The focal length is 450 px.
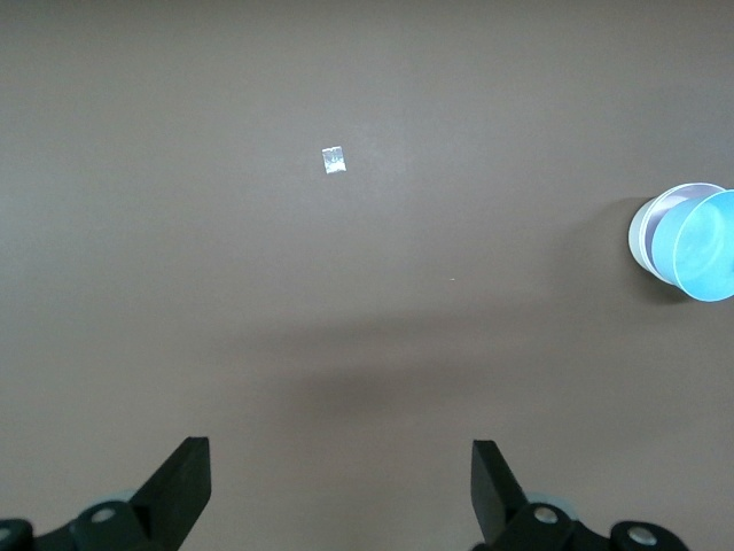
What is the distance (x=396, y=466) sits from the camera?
0.589 meters

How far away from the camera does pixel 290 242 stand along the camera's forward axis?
0.556 metres

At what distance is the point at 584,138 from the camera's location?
1.774 feet

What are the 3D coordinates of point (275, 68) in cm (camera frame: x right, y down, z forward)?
(-11.4, -25.5, 53.2)

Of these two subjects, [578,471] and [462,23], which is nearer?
[462,23]

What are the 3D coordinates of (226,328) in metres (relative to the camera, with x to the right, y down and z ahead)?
(-0.185, 0.062, 0.569)

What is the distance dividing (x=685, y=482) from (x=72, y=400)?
2.694 ft

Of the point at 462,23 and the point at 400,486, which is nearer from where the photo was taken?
the point at 462,23

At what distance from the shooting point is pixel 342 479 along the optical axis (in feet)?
1.941

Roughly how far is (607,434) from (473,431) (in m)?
0.178

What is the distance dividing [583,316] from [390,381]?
0.260 metres

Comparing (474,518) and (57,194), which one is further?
(474,518)

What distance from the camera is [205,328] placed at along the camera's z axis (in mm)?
569

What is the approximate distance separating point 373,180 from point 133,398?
421 millimetres

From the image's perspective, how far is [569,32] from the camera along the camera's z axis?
1.728 ft

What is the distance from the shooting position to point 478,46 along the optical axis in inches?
20.82

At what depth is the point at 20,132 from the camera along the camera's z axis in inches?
21.35

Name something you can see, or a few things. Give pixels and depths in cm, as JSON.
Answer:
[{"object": "table", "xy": [341, 482], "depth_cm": 59.2}]
